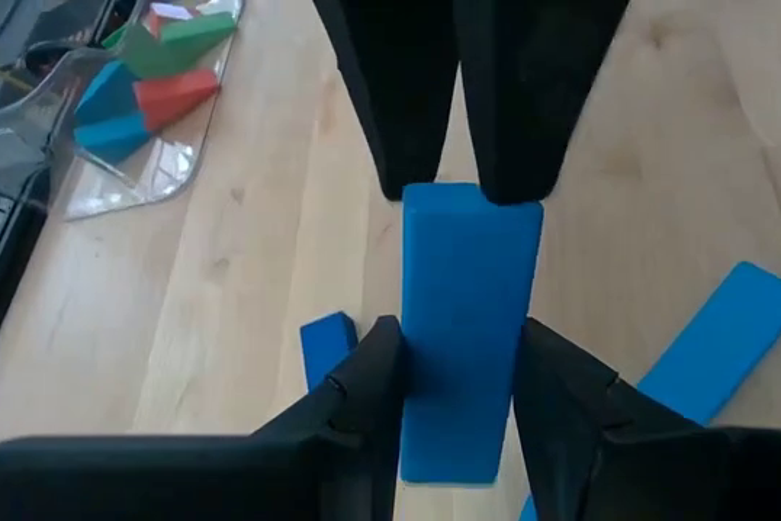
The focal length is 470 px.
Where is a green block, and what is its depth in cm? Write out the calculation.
Position in the image: (145, 55)
Edges: (137, 76), (161, 43)
Size in pixels = sqrt((161 - 137)**2 + (76 - 43)**2) = 41 px
Physical size ~ 3.2 cm
Distance from the camera = focal length * physical size / size in pixels = 470 * 3.2 / 41 = 36.7 cm
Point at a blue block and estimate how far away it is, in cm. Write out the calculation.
Position in the image: (471, 238)
Edges: (404, 333), (519, 335)
Size in pixels = sqrt((519 - 404)**2 + (335 - 333)**2) = 115 px
Physical size ~ 2.3 cm
Distance from the camera = focal length * physical size / size in pixels = 470 * 2.3 / 115 = 9.4 cm
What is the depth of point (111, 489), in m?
0.037
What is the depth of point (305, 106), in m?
0.331
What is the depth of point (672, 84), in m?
0.234
